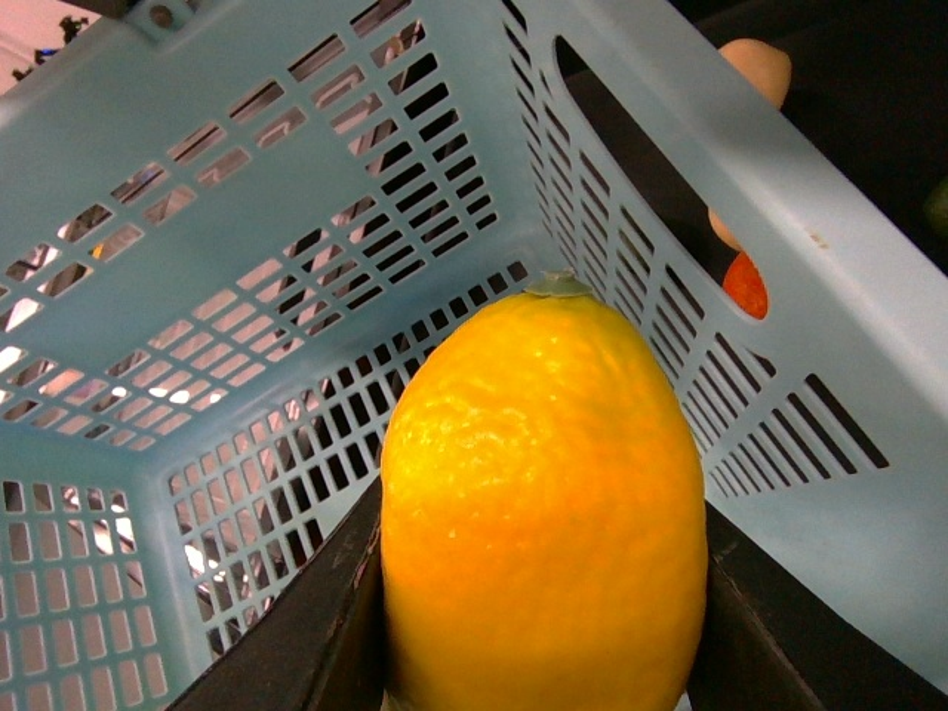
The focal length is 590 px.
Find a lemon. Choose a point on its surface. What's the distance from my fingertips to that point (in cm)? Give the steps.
Where the fingertips would meet: at (520, 494), depth ≈ 10.0 cm
Lemon: at (544, 548), depth ≈ 6.7 cm
Forward = object depth − fingertip depth = 6.7 − 10.0 = -3.3 cm
Right of the fingertips ≈ 0.0 cm
Down from the fingertips ≈ -0.1 cm
Total distance = √(forward² + right² + down²) = √((-3.3)² + 0.0² + (-0.1)²) = 3.3 cm
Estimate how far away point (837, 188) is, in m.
0.121
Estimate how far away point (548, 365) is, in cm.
7.4
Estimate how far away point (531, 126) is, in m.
0.253
